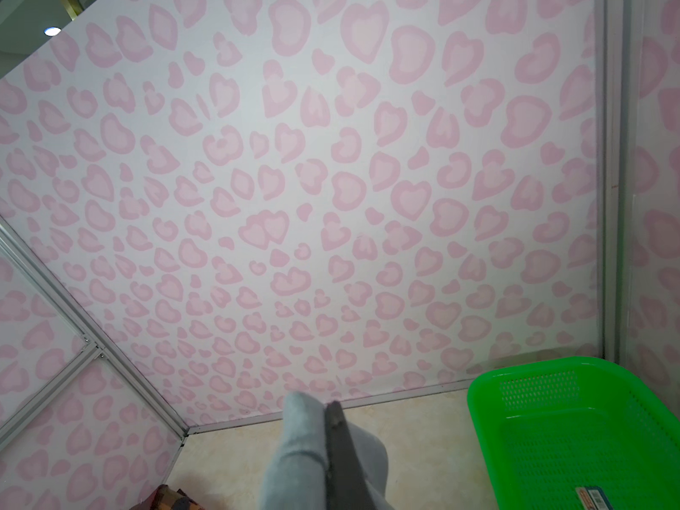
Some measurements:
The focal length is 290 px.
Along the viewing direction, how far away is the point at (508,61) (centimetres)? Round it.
45

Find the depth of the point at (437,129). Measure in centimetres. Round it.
49

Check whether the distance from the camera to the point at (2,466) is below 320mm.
no

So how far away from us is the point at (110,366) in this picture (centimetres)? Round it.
79

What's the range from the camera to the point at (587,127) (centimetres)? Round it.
47

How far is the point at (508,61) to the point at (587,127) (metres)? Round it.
0.16

